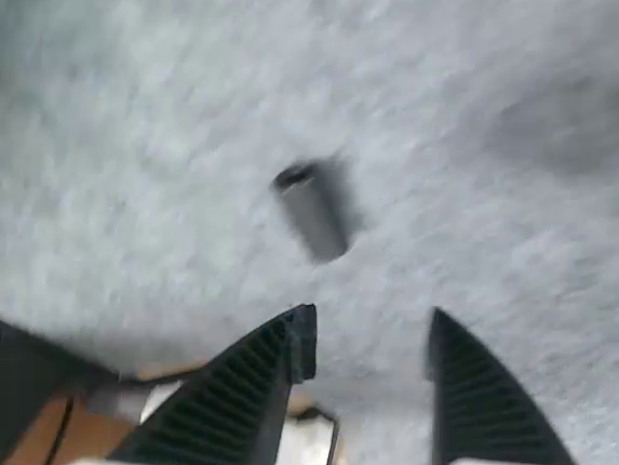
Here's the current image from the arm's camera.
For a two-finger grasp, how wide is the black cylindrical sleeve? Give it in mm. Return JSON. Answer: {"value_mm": 16}
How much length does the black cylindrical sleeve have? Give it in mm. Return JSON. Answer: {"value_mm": 37}
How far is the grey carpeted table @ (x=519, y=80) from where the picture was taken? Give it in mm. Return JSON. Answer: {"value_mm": 154}
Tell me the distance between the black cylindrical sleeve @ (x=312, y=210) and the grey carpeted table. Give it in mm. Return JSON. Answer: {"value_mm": 79}
